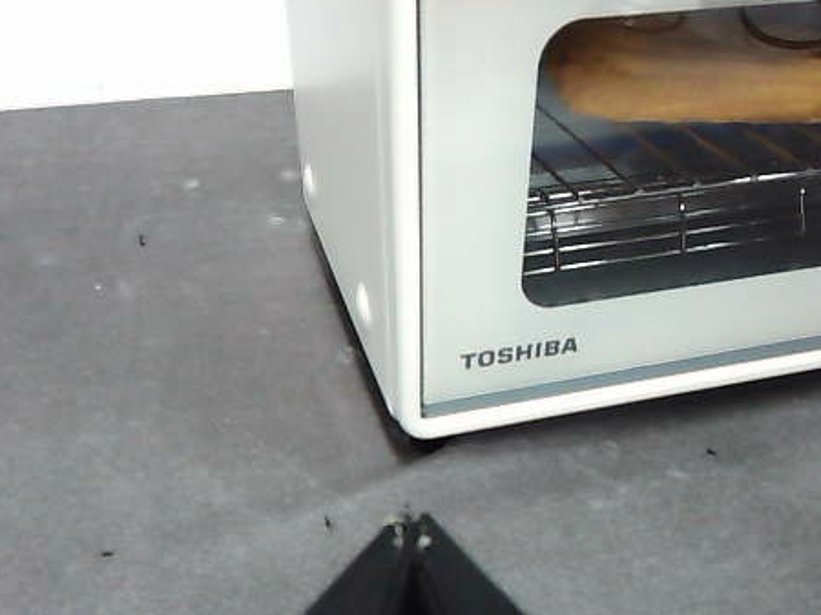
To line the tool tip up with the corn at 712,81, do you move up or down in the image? up
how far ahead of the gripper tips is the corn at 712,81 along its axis 25 cm
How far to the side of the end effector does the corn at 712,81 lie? right by 12 cm
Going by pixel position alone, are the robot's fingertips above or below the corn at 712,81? below
